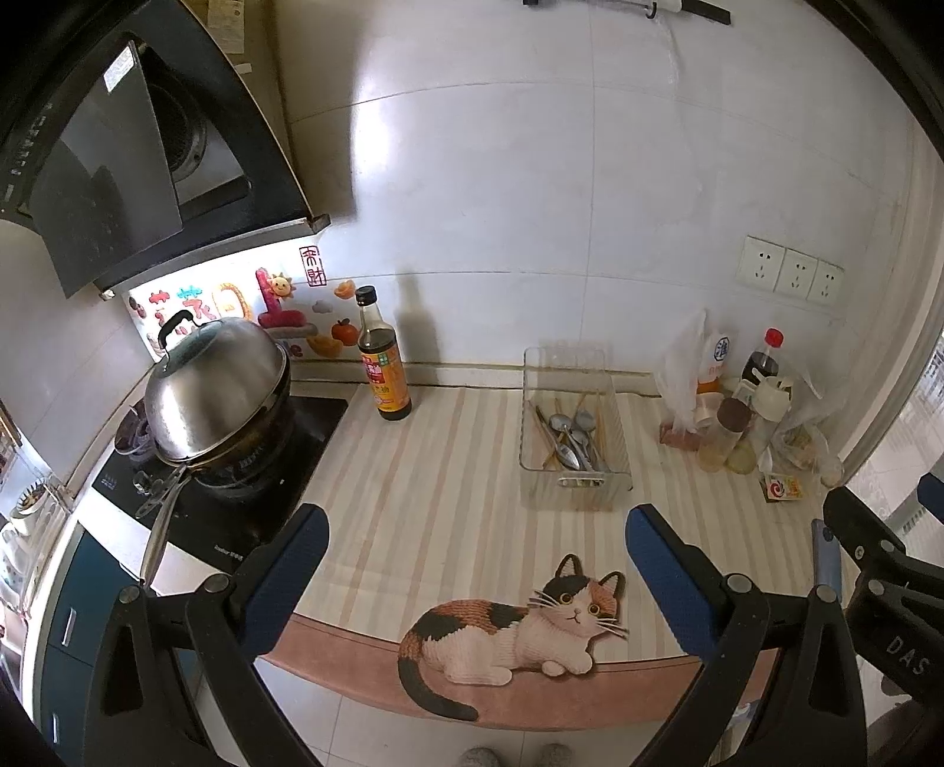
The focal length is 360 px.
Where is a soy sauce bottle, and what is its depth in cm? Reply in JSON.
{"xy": [382, 366], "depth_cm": 54.6}
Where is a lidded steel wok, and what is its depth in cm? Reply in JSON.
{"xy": [218, 396], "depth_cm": 41.0}
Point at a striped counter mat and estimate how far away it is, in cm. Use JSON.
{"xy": [448, 472], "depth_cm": 53.8}
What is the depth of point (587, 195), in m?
0.42
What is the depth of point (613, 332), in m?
0.57
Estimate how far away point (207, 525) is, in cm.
45.6
